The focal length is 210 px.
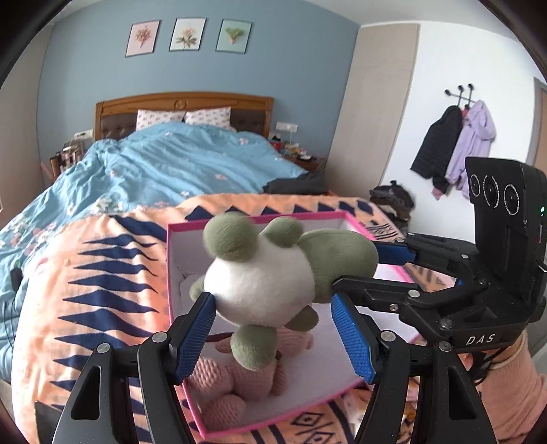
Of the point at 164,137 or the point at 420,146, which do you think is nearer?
the point at 164,137

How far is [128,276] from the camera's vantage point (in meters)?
0.287

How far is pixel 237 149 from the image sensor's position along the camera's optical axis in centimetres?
135.7

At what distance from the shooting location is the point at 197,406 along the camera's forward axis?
114mm

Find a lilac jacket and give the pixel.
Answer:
[477, 133]

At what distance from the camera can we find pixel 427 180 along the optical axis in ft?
4.292

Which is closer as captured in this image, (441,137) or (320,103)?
(441,137)

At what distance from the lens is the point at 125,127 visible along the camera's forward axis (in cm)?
137.1

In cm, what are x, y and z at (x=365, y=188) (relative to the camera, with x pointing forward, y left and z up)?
(195.7, -92.2, 53.9)

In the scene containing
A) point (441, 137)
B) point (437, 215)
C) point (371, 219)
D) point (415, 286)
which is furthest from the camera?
point (437, 215)

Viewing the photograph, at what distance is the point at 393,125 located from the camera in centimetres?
148.8

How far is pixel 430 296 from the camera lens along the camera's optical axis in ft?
0.282

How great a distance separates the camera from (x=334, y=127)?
217.8 centimetres

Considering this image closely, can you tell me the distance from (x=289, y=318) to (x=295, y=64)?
7.814 feet

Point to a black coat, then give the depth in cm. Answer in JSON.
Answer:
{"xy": [437, 143], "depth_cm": 108.5}

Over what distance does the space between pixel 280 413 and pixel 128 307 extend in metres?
0.253

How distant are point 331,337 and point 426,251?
196 millimetres

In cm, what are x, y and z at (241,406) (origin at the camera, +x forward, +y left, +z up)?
(14.5, 3.0, -14.9)

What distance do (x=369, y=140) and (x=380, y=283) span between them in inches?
85.38
